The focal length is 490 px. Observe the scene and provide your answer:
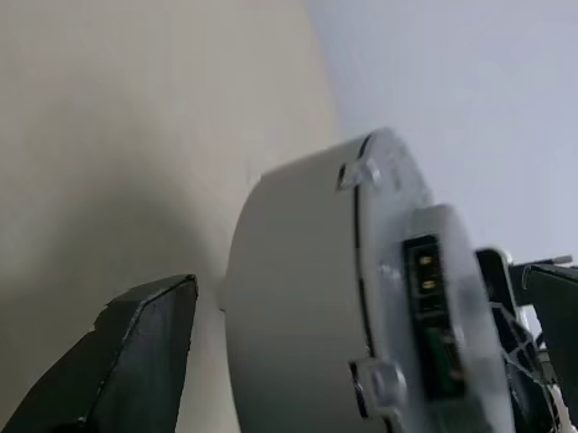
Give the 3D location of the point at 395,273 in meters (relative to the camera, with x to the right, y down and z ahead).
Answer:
(0.018, 0.010, 0.083)

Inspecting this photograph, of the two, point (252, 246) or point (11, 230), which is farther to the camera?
point (11, 230)

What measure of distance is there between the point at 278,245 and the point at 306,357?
0.020 meters

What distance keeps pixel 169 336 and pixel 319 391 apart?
3.2cm

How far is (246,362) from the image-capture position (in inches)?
3.10

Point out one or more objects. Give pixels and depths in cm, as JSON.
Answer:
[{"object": "small dark connector", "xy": [427, 284], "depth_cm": 8.7}]

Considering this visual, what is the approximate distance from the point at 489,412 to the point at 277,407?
0.037 meters

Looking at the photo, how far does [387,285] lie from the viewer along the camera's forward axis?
0.253 feet

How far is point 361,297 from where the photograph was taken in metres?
0.072

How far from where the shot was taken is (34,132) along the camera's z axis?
0.431ft

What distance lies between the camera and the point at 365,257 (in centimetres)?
7.6

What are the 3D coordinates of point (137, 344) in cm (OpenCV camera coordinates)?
(-2.3, 1.9, 7.4)

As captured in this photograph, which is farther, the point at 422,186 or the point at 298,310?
the point at 422,186

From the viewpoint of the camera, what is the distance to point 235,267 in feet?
0.285

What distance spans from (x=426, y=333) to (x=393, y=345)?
0.50 inches

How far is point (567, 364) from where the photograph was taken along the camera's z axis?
0.281ft

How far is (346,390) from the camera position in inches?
2.72

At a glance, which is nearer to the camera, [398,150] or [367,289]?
[367,289]
